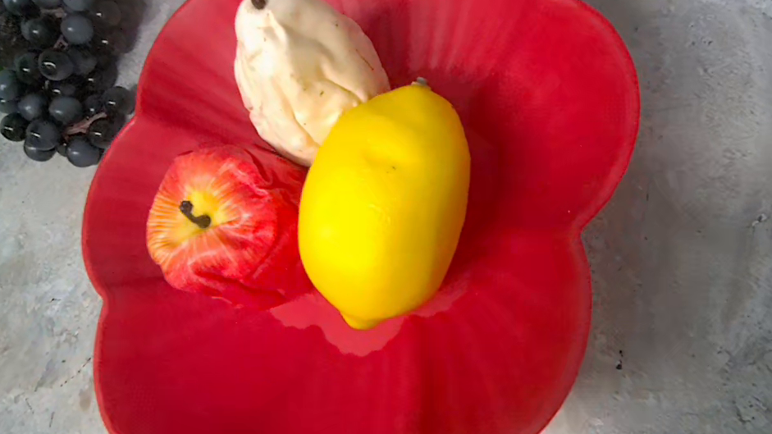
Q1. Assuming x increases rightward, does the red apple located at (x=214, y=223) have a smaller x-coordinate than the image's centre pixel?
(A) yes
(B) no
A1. (A) yes

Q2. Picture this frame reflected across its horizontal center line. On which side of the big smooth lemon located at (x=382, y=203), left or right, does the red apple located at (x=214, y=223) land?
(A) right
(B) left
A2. (B) left

